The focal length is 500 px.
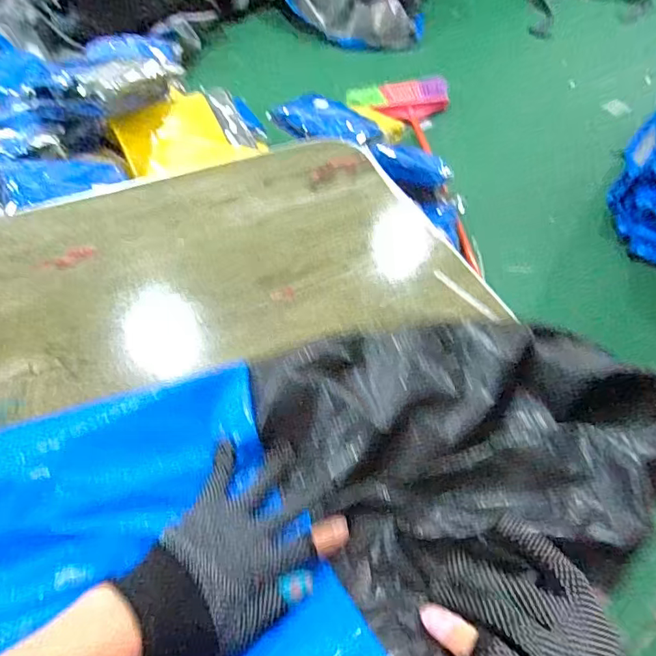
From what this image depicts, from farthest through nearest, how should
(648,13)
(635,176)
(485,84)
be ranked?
(648,13) → (485,84) → (635,176)

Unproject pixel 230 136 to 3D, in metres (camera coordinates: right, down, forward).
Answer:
(-0.203, -0.401, 1.050)

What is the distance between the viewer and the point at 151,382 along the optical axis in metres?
0.486

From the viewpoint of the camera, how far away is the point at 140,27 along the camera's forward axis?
68.76 inches

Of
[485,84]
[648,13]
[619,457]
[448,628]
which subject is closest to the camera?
[448,628]

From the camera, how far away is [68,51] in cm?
178.8

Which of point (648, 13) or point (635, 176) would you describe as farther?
point (648, 13)

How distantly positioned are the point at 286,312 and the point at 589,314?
997 millimetres

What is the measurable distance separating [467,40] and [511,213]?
1046 millimetres

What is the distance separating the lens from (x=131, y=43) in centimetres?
121.6

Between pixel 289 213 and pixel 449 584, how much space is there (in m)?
0.464

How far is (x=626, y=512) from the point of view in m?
0.345

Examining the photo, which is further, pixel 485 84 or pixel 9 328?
pixel 485 84

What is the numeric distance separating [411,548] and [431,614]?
5.1 centimetres

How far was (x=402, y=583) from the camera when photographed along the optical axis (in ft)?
1.141

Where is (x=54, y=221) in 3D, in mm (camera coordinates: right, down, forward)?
(-338, -132, 621)

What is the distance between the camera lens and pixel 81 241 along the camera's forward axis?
1.984 ft

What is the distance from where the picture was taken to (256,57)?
6.170 ft

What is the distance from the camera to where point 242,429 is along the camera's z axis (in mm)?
450

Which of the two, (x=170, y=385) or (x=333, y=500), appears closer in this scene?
(x=333, y=500)

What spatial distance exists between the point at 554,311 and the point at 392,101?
0.884 m

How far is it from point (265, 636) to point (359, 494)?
126 millimetres

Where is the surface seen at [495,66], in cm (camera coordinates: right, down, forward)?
(64.5, -100.8, 193.2)
